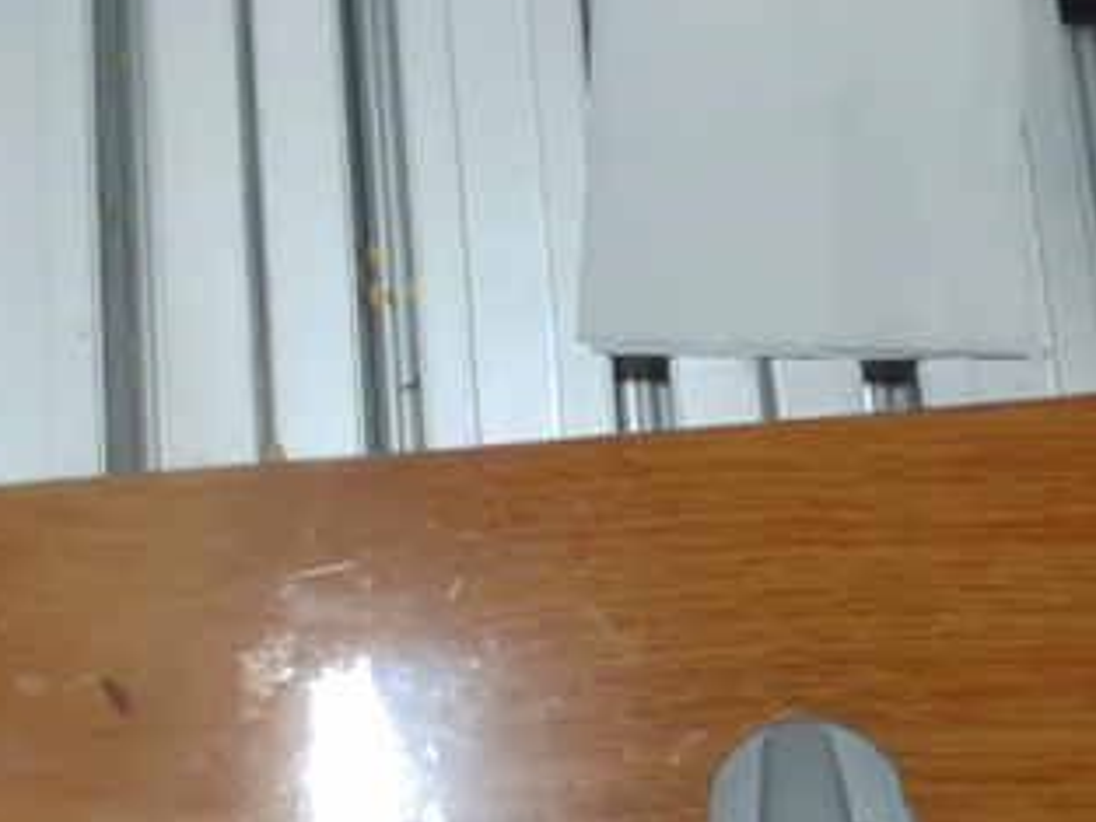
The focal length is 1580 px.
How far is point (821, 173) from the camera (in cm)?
29.2
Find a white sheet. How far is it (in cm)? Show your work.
Location: (810, 208)
Edges: (590, 148), (1020, 148)
Apparent size = 1020 - 590 = 430 px
Physical size ≈ 8.0 cm
Distance = focal length × physical size / apparent size = 1580 × 8.0 / 430 = 29.4 cm
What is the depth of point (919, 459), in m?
0.282
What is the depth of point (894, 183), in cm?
29.2
